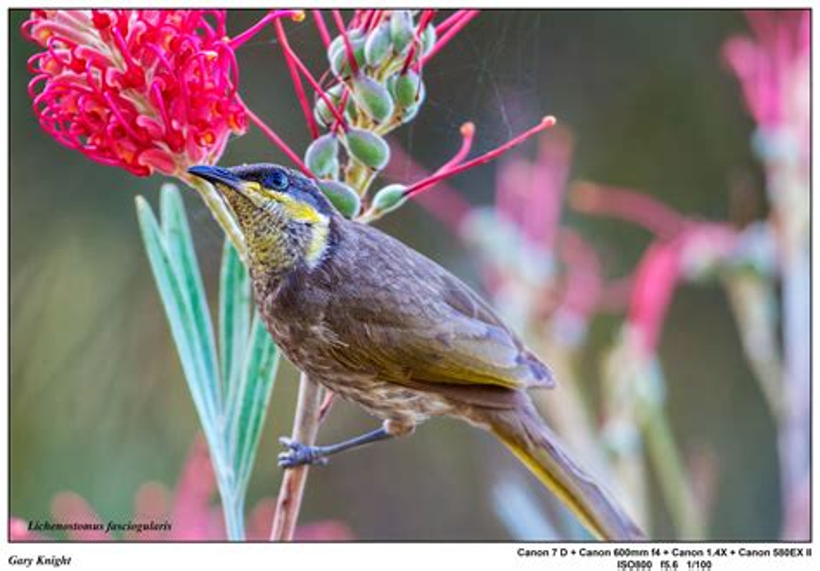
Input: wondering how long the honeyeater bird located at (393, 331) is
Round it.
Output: About 18 centimeters.
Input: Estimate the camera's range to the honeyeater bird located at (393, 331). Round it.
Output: About 62 centimeters.
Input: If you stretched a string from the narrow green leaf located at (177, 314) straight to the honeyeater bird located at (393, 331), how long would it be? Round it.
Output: About 7 centimeters.
